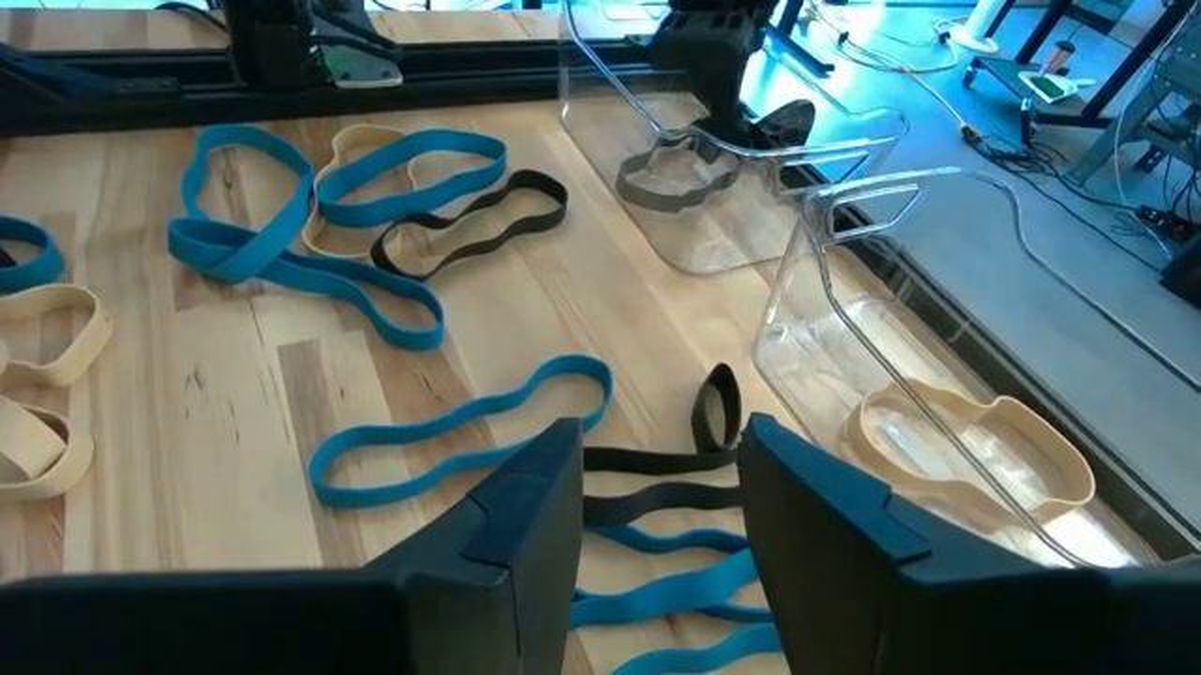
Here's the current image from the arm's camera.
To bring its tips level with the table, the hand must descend 182mm.
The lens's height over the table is 272mm.
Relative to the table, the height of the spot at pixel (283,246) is 18mm.
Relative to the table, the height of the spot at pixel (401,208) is 20mm.
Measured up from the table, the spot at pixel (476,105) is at 0mm.
